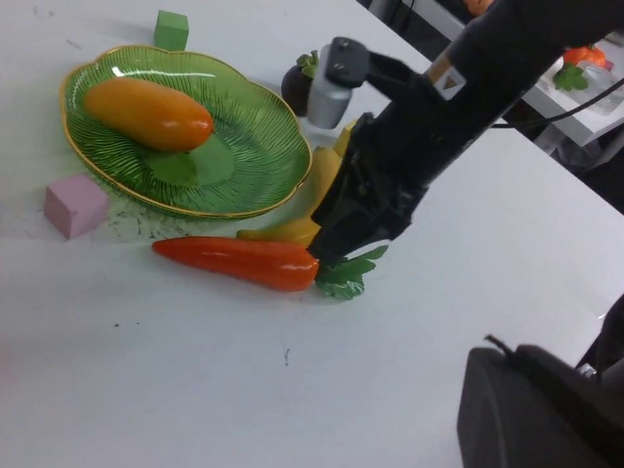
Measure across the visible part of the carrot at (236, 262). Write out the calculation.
Real size ≈ 13.1 cm
Opposite edges: (167, 257), (318, 269)
Size in pixels = √((318 - 167)² + (269 - 257)²) = 151 px
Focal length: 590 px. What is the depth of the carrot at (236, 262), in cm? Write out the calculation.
Depth = focal length × real size / size in pixels = 590 × 13.1 / 151 = 51.2 cm
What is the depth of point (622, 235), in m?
0.830
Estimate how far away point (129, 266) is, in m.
0.493
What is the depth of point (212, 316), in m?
0.495
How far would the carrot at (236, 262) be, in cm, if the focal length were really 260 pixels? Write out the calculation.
Depth = focal length × real size / size in pixels = 260 × 13.1 / 151 = 22.6 cm
